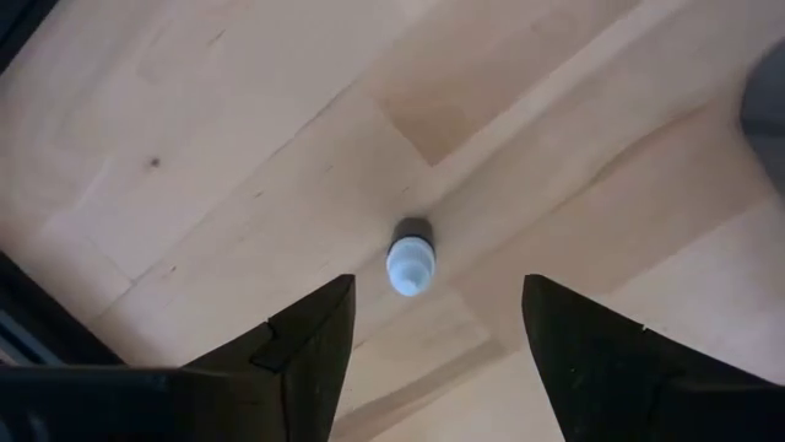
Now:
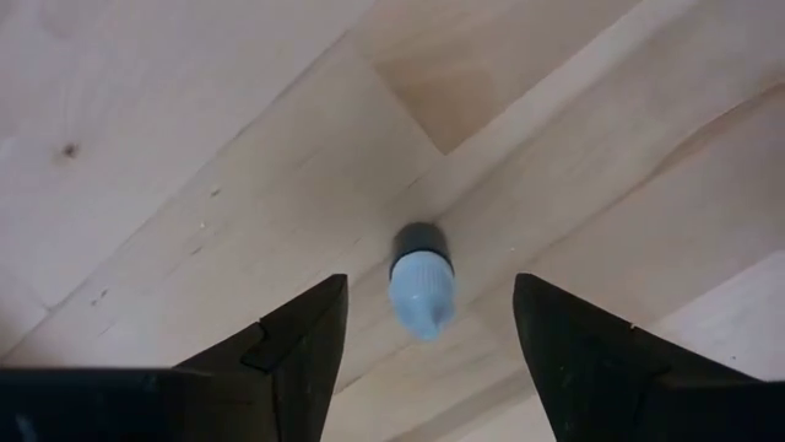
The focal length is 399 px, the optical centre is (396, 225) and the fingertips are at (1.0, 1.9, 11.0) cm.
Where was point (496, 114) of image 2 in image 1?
[468, 138]
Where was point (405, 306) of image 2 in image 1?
[399, 282]
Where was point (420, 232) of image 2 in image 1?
[412, 225]
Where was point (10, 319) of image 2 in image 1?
[104, 288]
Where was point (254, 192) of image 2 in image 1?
[286, 194]
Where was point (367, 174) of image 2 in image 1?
[372, 181]
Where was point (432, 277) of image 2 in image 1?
[420, 259]
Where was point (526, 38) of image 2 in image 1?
[489, 82]
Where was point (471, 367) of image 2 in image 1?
[451, 334]
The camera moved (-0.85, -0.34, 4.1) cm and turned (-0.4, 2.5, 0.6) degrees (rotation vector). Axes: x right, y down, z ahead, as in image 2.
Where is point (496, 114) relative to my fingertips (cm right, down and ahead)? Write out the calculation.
Same point in image 1: (468, 138)
Lens distortion: small
Without the rotation = (468, 138) rotated by (0.4, -2.5, -0.6) degrees = (449, 135)
Shift in x = 449 - 496 = -47 px
Pixels from centre = 449 - 396 = 53 px
Depth = (focal length * move right - pixels from centre * move ahead) / shift = (399 * (-0.85) - 53 * 4.1) / (-47) = (-339.15 - 217.3) / (-47) = -556.45 / (-47) = 11.8 cm
Right of the camera = (x - centre x) * depth / focal length = (496 - 396) * 11.8 / 399 = 3.0 cm
Down from the camera = (y - centre y) * depth / focal length = (114 - 225) * 11.8 / 399 = -3.3 cm
From the fingertips = (right, down, depth) - fingertips = (3.0, -3.3, 11.8) - (1.0, 1.9, 11.0) = (2.0, -5.2, 0.8) cm
Is that point where the fingertips would close? no
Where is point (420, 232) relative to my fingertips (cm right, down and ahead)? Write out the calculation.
Same point in image 1: (412, 225)
Lens distortion: small
Without the rotation = (412, 225) rotated by (0.4, -2.5, -0.6) degrees = (395, 222)
Shift in x = 395 - 420 = -25 px
Pixels from centre = 395 - 396 = -1 px
Depth = (focal length * move right - pixels from centre * move ahead) / shift = (399 * (-0.85) - (-1) * 4.1) / (-25) = (-339.15 - (-4.1)) / (-25) = -335.05 / (-25) = 13.4 cm
Right of the camera = (x - centre x) * depth / focal length = (420 - 396) * 13.4 / 399 = 0.8 cm
Down from the camera = (y - centre y) * depth / focal length = (232 - 225) * 13.4 / 399 = 0.2 cm
From the fingertips = (right, down, depth) - fingertips = (0.8, 0.2, 13.4) - (1.0, 1.9, 11.0) = (-0.2, -1.7, 2.4) cm
Is that point where the fingertips would close? no
